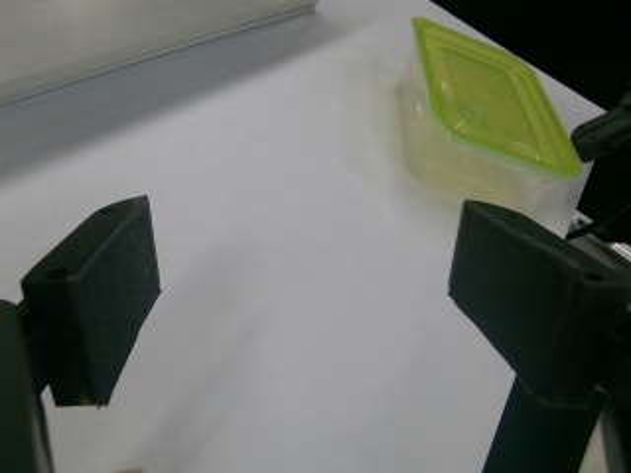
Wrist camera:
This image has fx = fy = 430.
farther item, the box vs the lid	the lid
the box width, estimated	15.2 cm
